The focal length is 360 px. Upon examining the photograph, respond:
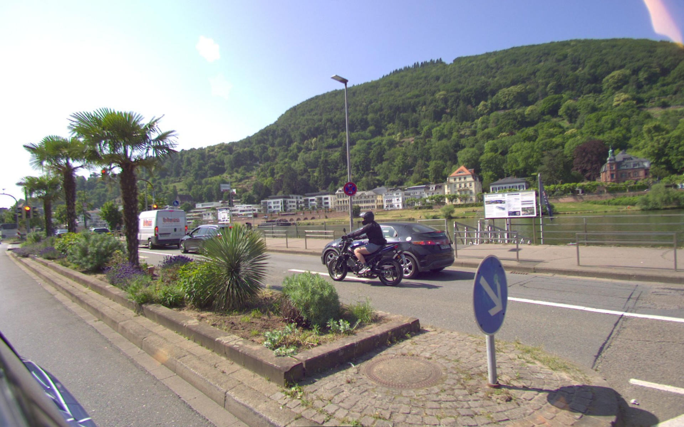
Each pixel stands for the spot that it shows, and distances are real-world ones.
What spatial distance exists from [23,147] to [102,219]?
41.4 metres

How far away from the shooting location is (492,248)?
44.7 ft

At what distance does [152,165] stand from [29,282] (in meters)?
5.74

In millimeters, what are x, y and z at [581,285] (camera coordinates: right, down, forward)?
(5284, 1529, 7676)

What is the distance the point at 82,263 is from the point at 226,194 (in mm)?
19509

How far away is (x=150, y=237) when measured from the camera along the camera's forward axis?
72.9 ft

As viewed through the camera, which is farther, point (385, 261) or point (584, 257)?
point (584, 257)

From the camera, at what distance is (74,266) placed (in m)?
9.78

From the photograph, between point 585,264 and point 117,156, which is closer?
point 117,156

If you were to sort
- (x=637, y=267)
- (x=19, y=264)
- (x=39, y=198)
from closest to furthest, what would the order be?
(x=637, y=267), (x=19, y=264), (x=39, y=198)

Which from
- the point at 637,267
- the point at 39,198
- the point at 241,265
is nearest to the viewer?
the point at 637,267

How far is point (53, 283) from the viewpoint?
28.7 ft

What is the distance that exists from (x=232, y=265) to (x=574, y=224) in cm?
1278

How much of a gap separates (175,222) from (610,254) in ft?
72.6

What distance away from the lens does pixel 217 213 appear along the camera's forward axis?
30503 millimetres

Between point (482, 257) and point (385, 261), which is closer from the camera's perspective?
point (385, 261)

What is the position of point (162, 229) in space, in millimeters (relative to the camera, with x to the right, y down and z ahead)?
(-10886, 1036, 22228)

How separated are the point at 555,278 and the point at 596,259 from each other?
270cm

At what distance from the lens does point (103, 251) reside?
967 cm

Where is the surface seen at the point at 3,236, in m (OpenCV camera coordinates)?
(-61.90, 4.35, 65.93)

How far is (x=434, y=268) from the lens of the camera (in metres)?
8.85

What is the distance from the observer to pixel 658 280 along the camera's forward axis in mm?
7804

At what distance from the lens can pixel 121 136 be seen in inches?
321
